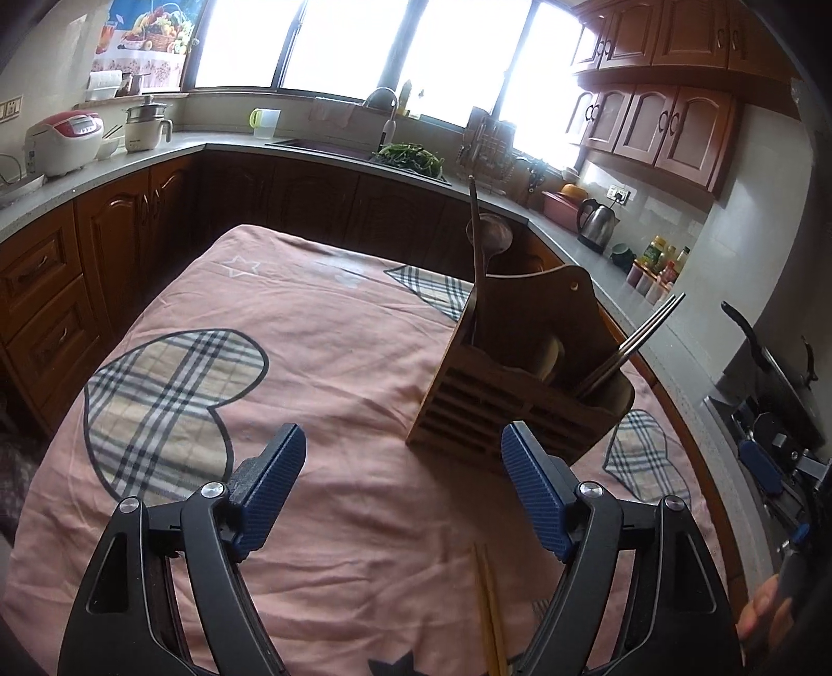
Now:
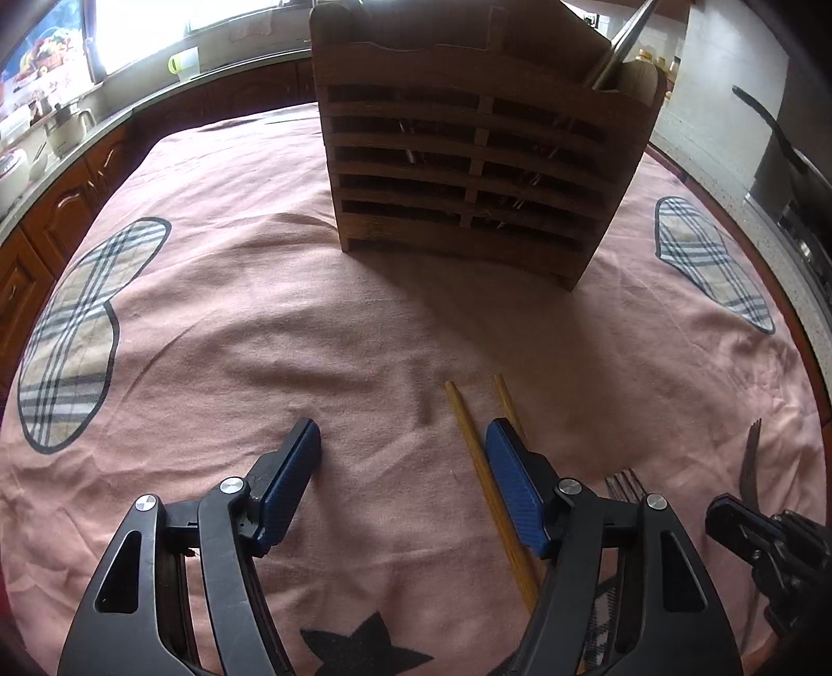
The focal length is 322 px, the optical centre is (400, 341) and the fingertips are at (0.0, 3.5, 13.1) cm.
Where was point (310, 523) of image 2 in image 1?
[380, 603]
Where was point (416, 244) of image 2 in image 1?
[453, 454]
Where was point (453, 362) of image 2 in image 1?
[463, 531]
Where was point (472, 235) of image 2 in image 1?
[489, 459]
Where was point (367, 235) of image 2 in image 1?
[425, 441]
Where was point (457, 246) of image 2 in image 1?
[477, 462]
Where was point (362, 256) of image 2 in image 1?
[416, 450]
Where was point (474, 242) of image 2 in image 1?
[488, 462]
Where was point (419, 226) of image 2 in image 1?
[460, 448]
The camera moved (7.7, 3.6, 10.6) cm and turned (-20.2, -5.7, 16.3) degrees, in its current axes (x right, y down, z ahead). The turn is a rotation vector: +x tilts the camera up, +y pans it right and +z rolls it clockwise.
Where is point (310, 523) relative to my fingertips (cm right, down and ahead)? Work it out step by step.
Same point in image 1: (380, 603)
Lens distortion: too large to triangulate
Depth by eye ≈ 9.9 cm
Right of the camera ≈ -3.2 cm
Down from the camera ≈ 6.5 cm
From the fingertips = (right, down, depth) - fingertips = (-3.2, 6.5, 9.9) - (0.0, 3.5, 13.1) = (-3.2, 3.0, -3.2) cm
Would closing now pinch that exact spot? no
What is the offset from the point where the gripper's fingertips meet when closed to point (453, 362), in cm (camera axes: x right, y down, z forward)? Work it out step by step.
Same point in image 1: (463, 531)
Lens distortion: too large to triangulate
Depth by eye ≈ 13.9 cm
Right of the camera = (x - centre x) * depth / focal length = (453 - 400) * 13.9 / 322 = 2.3 cm
Down from the camera = (y - centre y) * depth / focal length = (362 - 341) * 13.9 / 322 = 0.9 cm
From the fingertips = (right, down, depth) - fingertips = (2.3, 0.9, 13.9) - (0.0, 3.5, 13.1) = (2.3, -2.6, 0.8) cm
Would closing now pinch that exact spot? no
